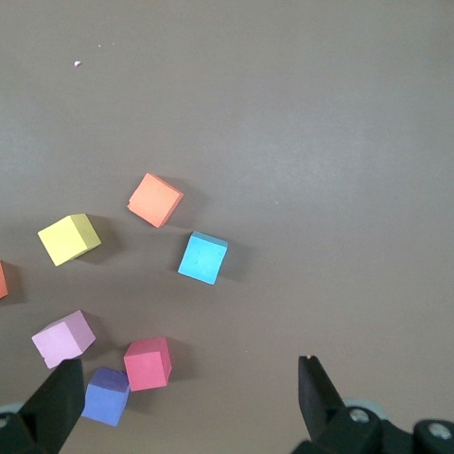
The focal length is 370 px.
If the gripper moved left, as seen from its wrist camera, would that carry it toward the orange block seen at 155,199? yes
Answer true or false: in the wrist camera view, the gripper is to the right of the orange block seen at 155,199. true
